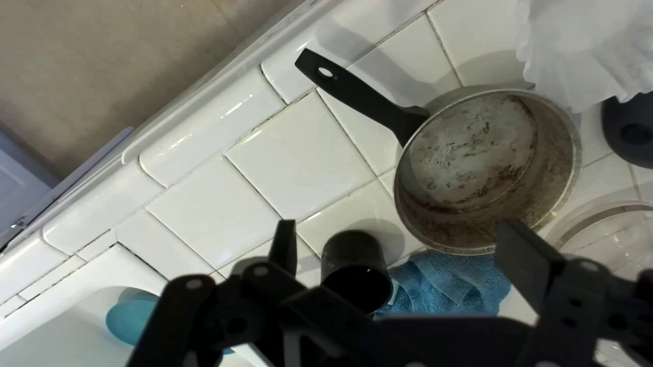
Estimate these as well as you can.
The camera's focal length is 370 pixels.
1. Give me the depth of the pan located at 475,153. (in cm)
36.6cm.
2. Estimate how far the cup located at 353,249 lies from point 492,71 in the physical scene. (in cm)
21.1cm.
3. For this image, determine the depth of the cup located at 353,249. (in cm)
38.4cm.
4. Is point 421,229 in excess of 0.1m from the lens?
Yes.
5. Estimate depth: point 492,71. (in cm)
32.9cm.
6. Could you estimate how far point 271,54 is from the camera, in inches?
12.8in.
